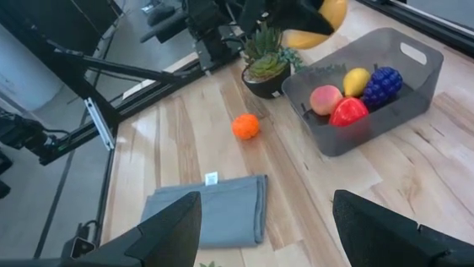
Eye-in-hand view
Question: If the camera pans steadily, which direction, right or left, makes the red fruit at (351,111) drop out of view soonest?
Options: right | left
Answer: left

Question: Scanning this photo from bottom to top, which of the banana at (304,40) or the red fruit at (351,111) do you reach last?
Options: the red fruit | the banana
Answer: the banana

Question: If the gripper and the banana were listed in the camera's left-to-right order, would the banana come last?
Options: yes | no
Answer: yes

